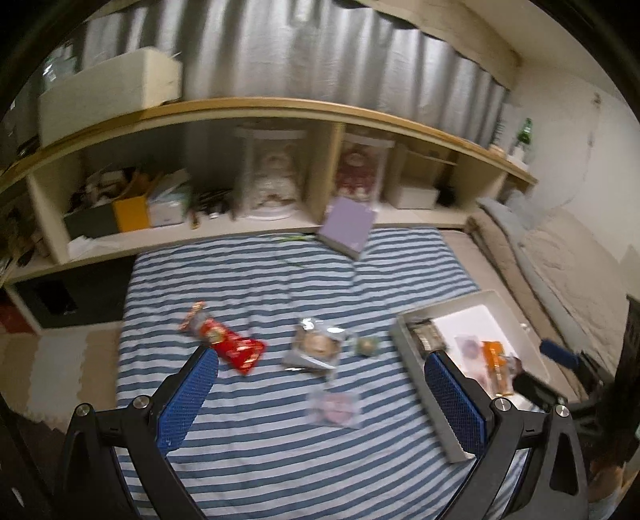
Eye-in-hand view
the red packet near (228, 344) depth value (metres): 0.358
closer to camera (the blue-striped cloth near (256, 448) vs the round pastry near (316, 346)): blue-striped cloth
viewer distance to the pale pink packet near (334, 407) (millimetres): 338
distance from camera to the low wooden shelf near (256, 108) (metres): 0.381
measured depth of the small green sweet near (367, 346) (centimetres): 42.1
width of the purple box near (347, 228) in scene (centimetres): 10.5
